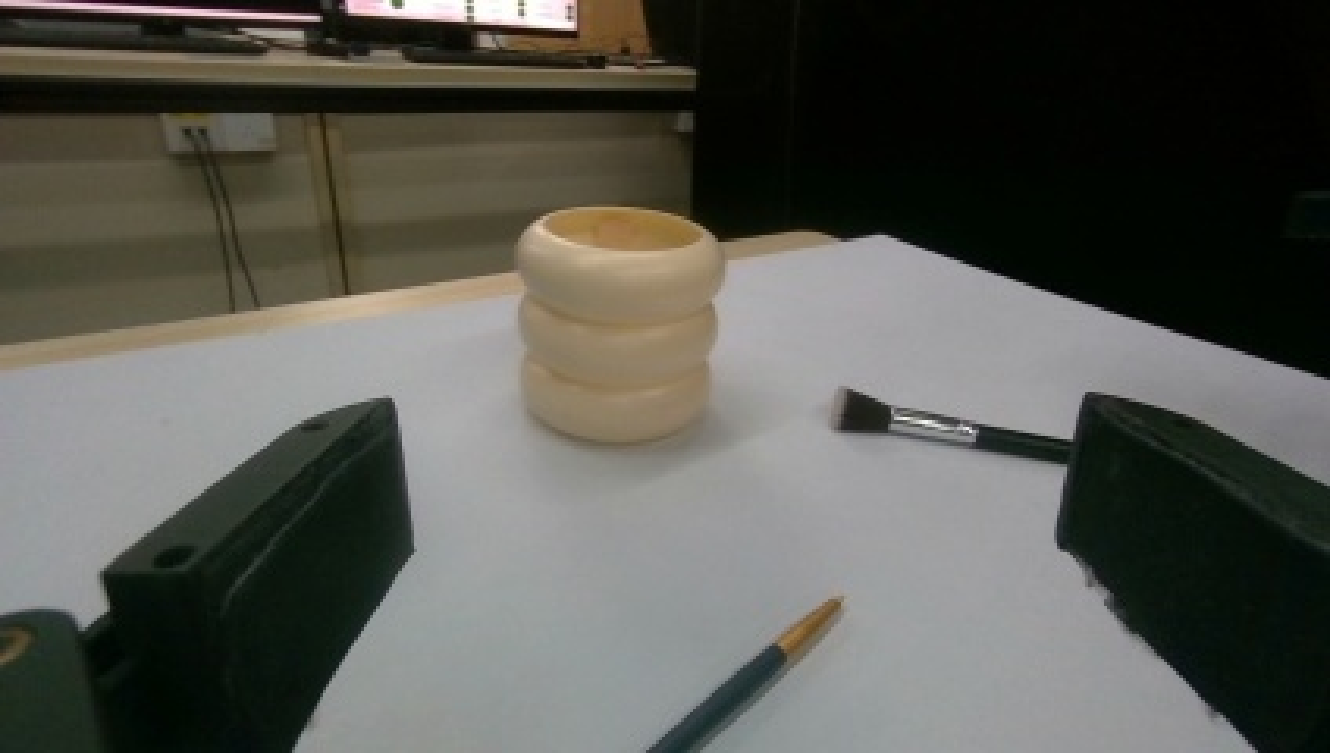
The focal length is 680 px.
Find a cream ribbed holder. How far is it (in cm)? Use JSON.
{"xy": [622, 265], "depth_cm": 29.6}
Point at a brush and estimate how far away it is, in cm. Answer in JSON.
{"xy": [861, 415], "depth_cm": 36.6}
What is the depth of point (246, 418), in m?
0.337
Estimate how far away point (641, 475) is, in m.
0.320
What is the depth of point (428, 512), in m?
0.285
